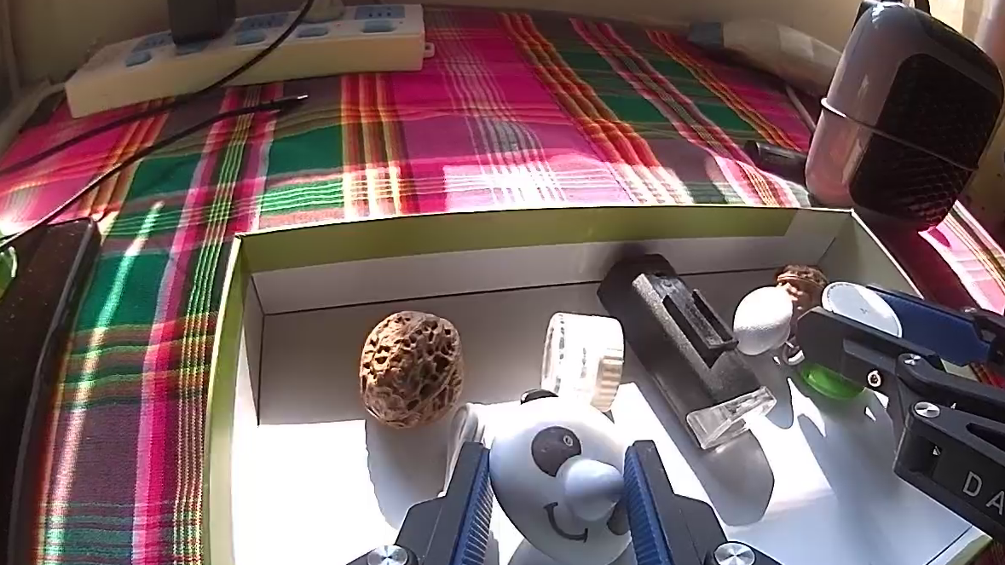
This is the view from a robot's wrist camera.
**Question:** Is the walnut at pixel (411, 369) positioned nearer to the camera than the power strip, or farther away from it? Pick closer or farther.
A: farther
B: closer
**Answer:** B: closer

**Question:** Which way in the image, up or down, should the robot move the walnut to put it at the power strip?
A: down
B: up
**Answer:** B: up

**Question:** Is the walnut less than 4.6cm wide from edge to edge?
A: No
B: Yes
**Answer:** B: Yes

